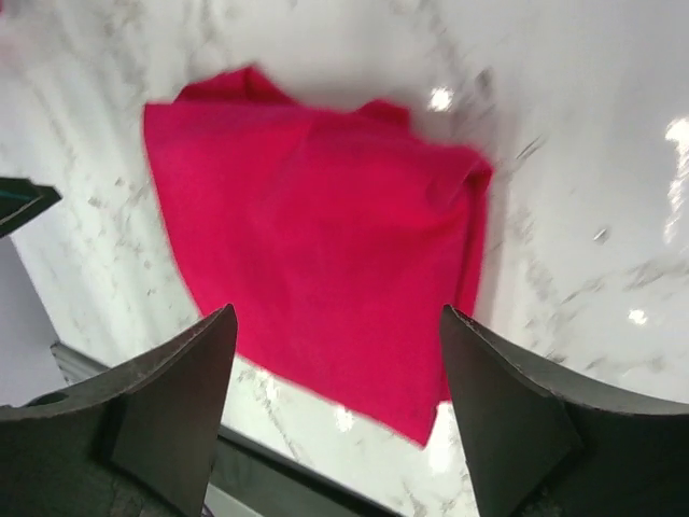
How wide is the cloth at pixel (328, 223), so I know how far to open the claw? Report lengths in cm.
About 23.8 centimetres
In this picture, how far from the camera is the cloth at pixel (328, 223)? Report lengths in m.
About 0.241 metres
